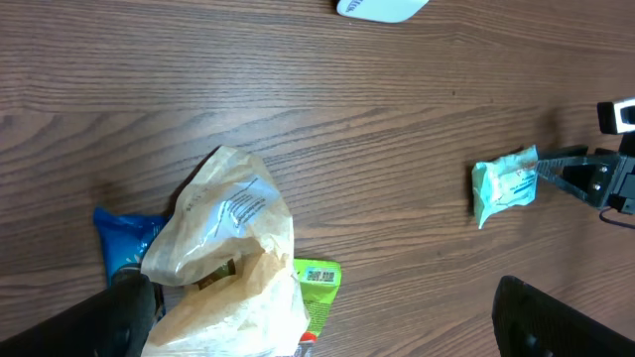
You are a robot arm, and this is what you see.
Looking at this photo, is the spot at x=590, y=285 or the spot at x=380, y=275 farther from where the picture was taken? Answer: The spot at x=590, y=285.
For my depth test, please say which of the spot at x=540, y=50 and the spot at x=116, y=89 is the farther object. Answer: The spot at x=540, y=50.
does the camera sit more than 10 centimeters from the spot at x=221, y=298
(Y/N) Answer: Y.
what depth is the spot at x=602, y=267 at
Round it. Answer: 55 centimeters.
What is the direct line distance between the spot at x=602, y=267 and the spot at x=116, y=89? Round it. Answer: 75 centimeters.
